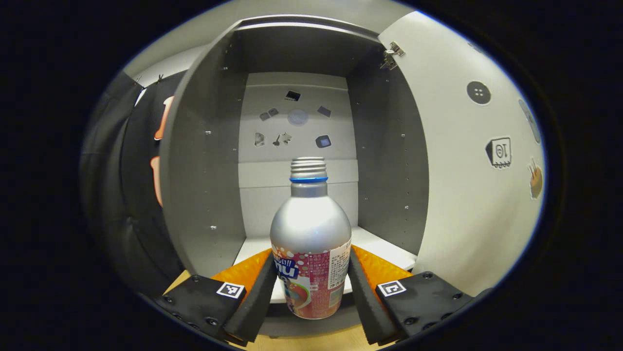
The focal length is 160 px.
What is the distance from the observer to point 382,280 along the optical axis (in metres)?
0.07

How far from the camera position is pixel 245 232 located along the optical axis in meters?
0.41

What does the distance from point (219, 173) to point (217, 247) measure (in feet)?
0.52

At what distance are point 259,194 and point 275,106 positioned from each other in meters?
0.32

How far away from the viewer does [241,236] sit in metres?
0.36

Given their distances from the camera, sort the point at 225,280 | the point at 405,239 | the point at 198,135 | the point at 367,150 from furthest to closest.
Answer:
the point at 367,150, the point at 405,239, the point at 198,135, the point at 225,280

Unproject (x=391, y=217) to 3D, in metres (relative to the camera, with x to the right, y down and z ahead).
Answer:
(0.189, 0.104, 0.317)

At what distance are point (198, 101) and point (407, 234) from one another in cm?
45.7

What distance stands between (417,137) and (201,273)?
0.42 m

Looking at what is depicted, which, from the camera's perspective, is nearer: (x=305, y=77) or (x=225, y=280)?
(x=225, y=280)

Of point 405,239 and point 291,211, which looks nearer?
point 291,211

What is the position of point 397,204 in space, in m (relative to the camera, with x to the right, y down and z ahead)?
(0.191, 0.066, 0.299)

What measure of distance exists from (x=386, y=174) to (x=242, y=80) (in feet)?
1.70

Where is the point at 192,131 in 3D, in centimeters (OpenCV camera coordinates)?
(-15.8, -7.2, 15.7)

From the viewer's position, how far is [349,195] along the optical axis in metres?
0.47

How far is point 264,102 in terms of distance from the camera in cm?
43.7

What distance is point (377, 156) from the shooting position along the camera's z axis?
36.9 centimetres

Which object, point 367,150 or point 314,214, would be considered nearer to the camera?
point 314,214

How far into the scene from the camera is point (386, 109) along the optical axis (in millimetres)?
307

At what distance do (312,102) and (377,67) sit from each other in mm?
257

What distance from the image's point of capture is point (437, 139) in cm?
17.7

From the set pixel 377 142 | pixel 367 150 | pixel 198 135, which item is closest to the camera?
pixel 198 135

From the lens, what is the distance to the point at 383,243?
1.064ft
